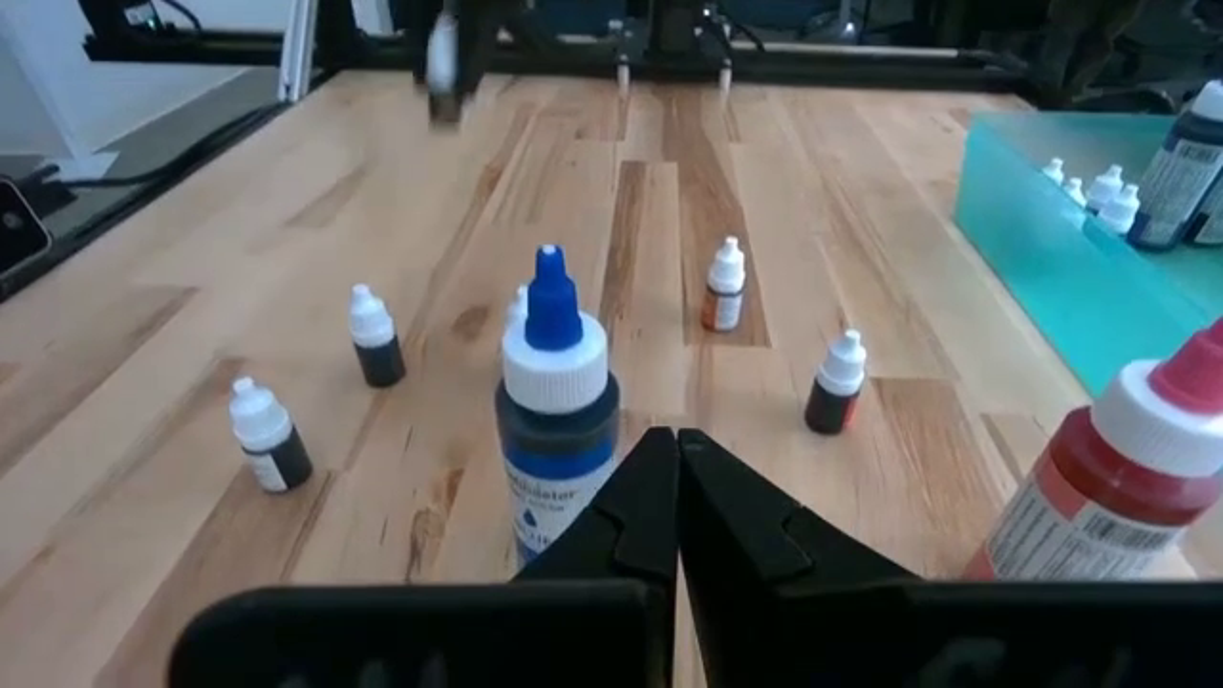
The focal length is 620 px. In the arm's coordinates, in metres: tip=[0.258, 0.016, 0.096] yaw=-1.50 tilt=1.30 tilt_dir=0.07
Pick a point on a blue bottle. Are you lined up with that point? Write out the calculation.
Blue bottle: at (1181, 171)
Where the gripper would land if lowered vertically: below the picture
Gap right in the picture ≈ 0.321 m
Gap up in the picture ≈ 0.278 m
Picture right, in the arm's axes = (cos(yaw), sin(yaw)) = (cos(-1.50), sin(-1.50)) = (0.071, -0.997)
Picture up, in the arm's axes = (-sin(yaw), cos(yaw)) = (0.997, 0.071)
Move = gap right × picture right + gap up × picture up = 0.321 × (0.071, -0.997) + 0.278 × (0.997, 0.071) = (0.300, -0.300) m
Target = tip + move = (0.258, 0.016) + (0.300, -0.300) = (0.558, -0.284) m
Distance to move = √(0.300² + (-0.300)²) = 0.424 m
Lined up (within 0.02 m)? 0.424 ≥ 0.02, so no
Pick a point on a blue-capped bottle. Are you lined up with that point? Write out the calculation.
Blue-capped bottle: at (558, 390)
Where the gripper would land if lowered vertically: below the picture
Gap right in the picture ≈ -0.026 m
Gap up in the picture ≈ 0.042 m
Picture right, in the arm's axes = (cos(yaw), sin(yaw)) = (cos(-1.50), sin(-1.50)) = (0.071, -0.997)
Picture up, in the arm's axes = (-sin(yaw), cos(yaw)) = (0.997, 0.071)
Move = gap right × picture right + gap up × picture up = -0.026 × (0.071, -0.997) + 0.042 × (0.997, 0.071) = (0.040, 0.029) m
Target = tip + move = (0.258, 0.016) + (0.040, 0.029) = (0.298, 0.045) m
Distance to move = √(0.040² + 0.029²) = 0.049 m
Lined up (within 0.02 m)? 0.049 ≥ 0.02, so no
